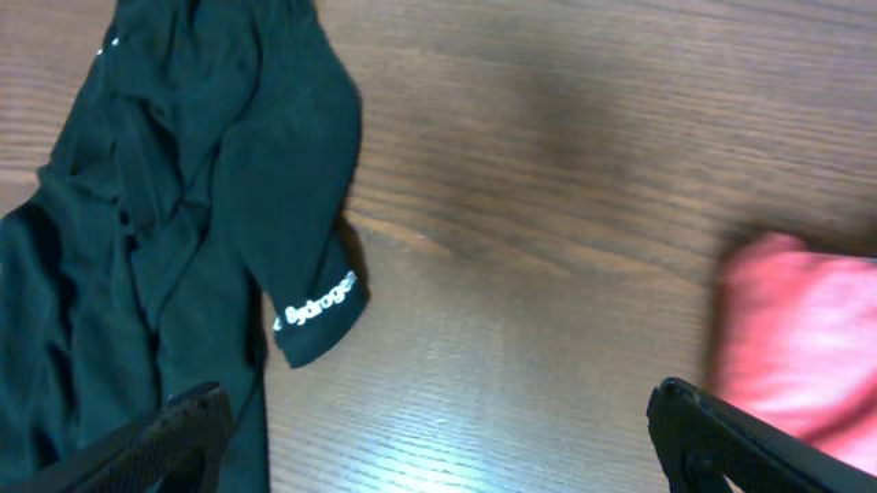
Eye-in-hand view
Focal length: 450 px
Which side of the image, right or left, is nearer to the black garment at <181, 210>?

left

Suppose the black garment at <181, 210> moved straight down the image without any sideways drift. Would it end up in the right half of the frame?

no

